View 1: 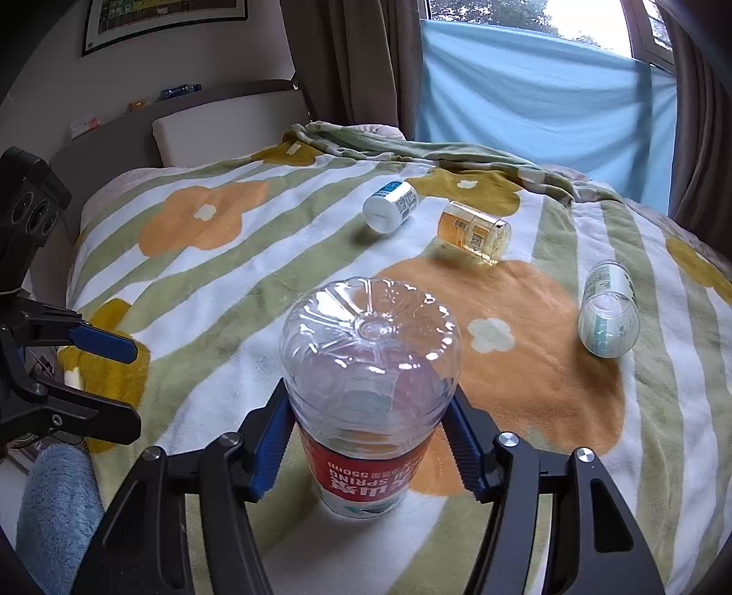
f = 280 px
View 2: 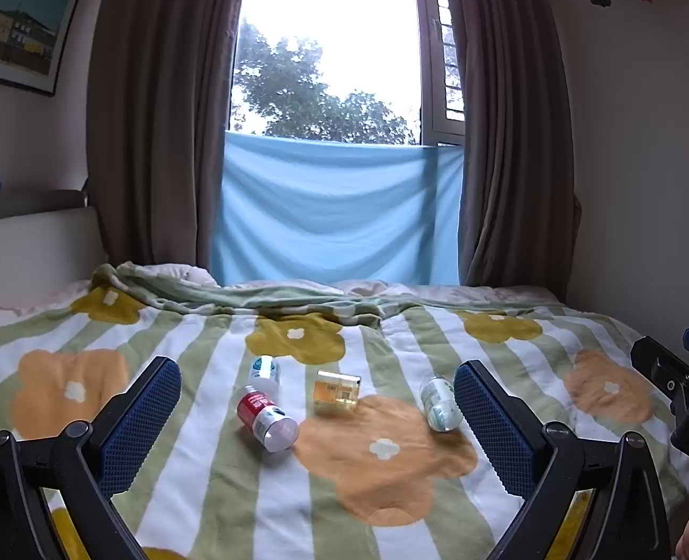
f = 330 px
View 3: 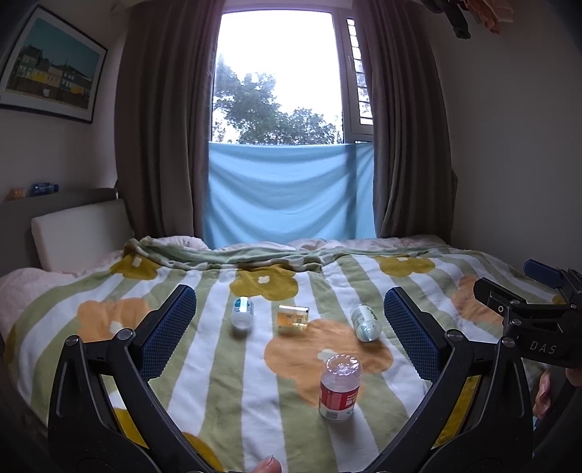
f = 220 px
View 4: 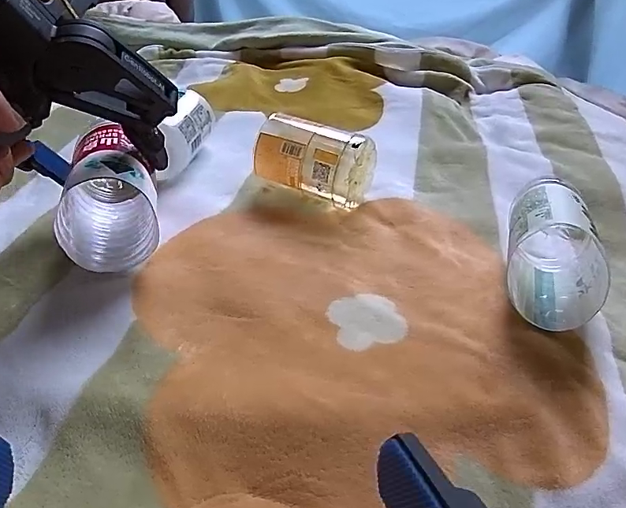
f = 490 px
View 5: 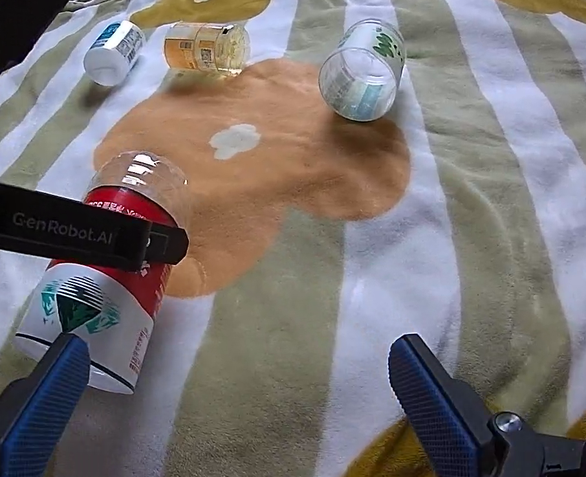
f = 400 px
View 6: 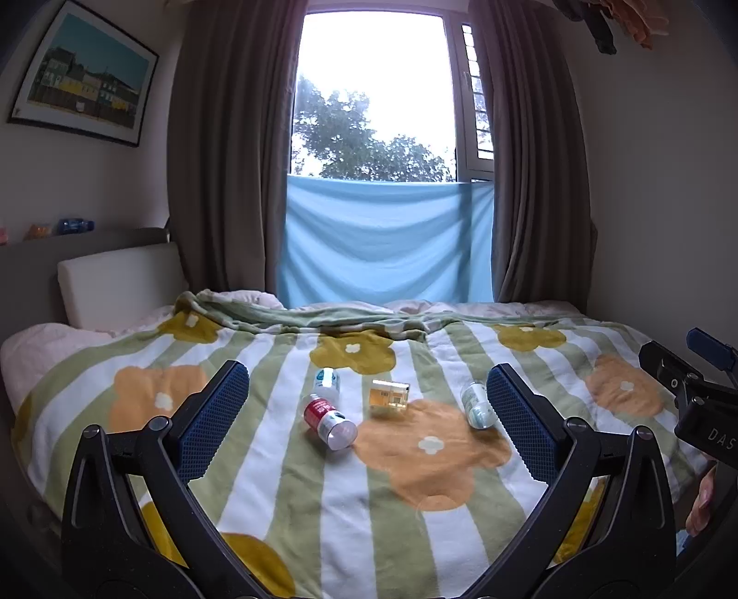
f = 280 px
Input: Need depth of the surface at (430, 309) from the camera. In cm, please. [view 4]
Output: approximately 27.3 cm
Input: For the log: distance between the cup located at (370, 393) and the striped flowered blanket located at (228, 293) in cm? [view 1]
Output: approximately 29.8 cm
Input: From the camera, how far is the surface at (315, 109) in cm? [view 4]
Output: approximately 53.1 cm
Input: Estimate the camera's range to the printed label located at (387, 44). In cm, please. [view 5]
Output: approximately 29.1 cm
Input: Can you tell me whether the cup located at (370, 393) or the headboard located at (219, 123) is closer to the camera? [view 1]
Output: the cup
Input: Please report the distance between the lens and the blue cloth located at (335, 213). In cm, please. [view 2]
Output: approximately 134.4 cm
